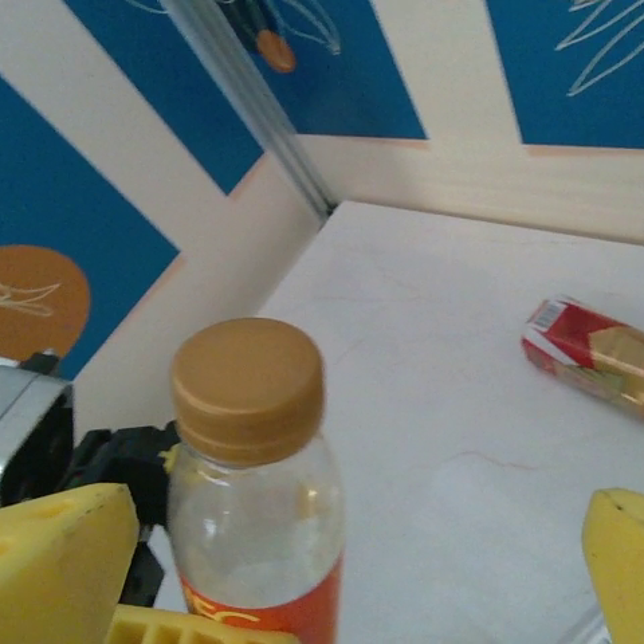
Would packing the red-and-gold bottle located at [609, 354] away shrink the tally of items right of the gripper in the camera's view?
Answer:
yes
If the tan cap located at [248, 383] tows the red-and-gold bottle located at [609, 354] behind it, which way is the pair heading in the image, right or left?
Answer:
left
